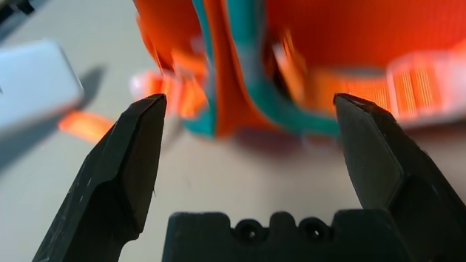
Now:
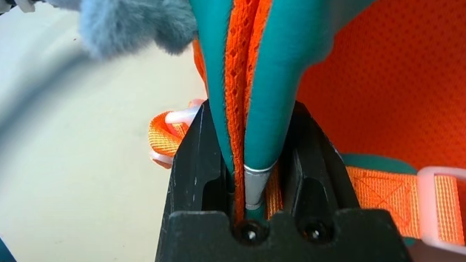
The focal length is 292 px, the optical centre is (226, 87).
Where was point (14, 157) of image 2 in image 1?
out of view
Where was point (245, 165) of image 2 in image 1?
moved
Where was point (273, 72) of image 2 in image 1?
moved
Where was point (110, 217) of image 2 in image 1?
out of view
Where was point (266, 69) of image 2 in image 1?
moved
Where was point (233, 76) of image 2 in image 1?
moved
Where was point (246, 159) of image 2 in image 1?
moved
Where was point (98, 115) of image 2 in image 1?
out of view
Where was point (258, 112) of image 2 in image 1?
moved
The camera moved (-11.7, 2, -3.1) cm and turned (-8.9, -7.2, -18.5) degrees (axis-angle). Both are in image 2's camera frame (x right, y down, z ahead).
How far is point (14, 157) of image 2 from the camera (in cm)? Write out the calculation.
Match in image 1: out of view, so can't triangulate
Estimated depth ≈ 33.8 cm
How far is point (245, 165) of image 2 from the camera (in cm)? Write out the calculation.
Match in image 1: it moved, so can't triangulate
Estimated depth ≈ 8.3 cm
